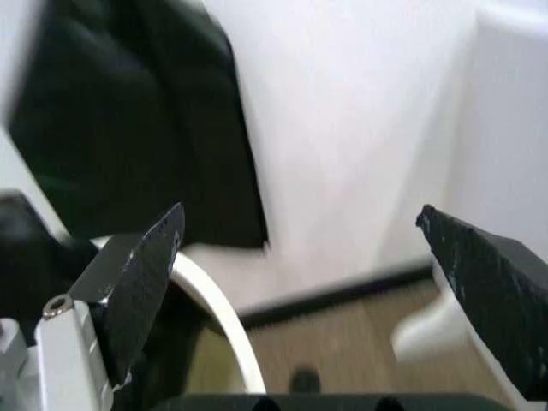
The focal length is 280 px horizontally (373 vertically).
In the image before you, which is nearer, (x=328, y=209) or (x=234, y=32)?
(x=234, y=32)

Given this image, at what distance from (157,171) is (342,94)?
297 millimetres

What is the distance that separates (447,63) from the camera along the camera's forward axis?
434 millimetres

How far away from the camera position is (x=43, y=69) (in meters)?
0.336

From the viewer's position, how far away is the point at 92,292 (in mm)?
73

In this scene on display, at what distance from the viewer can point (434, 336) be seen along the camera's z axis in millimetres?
534

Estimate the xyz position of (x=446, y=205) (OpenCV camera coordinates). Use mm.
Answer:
(352, -2, 548)

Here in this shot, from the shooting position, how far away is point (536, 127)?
1.129 ft

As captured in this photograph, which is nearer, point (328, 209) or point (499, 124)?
point (499, 124)

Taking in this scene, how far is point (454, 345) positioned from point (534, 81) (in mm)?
365

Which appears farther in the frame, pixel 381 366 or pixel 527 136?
pixel 381 366

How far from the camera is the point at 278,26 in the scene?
38.4cm

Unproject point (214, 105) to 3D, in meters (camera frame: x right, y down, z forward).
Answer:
(-0.073, -0.100, 0.368)

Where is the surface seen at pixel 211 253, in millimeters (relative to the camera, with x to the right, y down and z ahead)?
(-112, 67, 537)

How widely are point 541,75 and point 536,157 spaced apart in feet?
0.243

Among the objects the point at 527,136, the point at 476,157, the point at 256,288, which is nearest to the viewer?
the point at 527,136

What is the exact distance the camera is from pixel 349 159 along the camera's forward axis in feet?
1.596

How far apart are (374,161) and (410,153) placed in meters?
0.066

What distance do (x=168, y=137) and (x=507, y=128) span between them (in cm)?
47.7

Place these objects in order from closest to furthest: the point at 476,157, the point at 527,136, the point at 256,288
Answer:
the point at 527,136 < the point at 476,157 < the point at 256,288

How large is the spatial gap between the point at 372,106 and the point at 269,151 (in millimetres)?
176

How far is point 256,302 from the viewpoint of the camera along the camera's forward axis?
1.999 feet

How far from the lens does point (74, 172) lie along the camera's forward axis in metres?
0.389
